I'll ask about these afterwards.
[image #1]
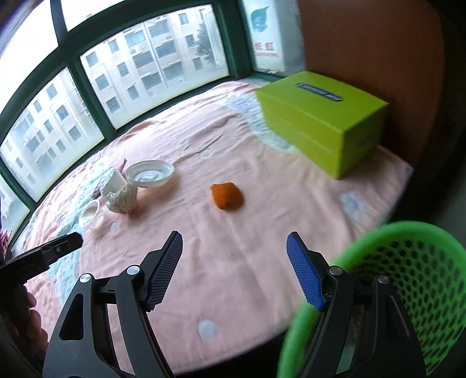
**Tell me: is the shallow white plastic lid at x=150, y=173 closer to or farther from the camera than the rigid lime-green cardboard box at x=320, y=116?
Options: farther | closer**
farther

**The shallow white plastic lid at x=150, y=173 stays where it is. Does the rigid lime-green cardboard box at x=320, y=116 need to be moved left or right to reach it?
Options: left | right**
left

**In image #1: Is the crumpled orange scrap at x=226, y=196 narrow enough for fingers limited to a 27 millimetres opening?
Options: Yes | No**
No

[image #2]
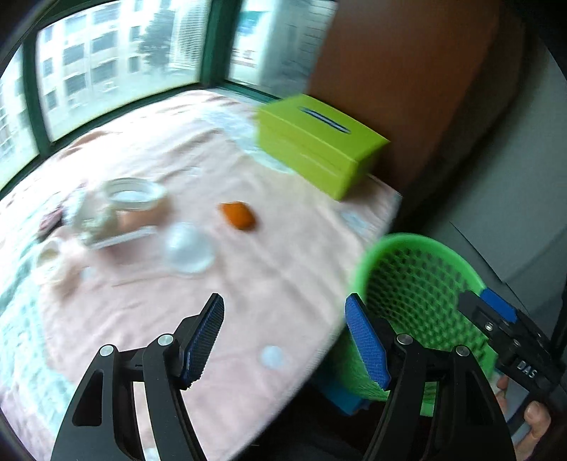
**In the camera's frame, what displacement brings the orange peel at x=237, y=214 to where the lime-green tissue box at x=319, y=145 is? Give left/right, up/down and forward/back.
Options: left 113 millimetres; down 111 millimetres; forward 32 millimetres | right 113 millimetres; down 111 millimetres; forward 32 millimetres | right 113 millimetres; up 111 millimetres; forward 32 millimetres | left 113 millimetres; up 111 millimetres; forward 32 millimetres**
right 113 millimetres; up 111 millimetres; forward 32 millimetres

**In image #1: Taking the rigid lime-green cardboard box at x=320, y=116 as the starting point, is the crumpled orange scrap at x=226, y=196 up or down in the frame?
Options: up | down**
down

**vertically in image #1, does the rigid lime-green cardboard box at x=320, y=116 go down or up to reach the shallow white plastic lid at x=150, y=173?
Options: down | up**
down

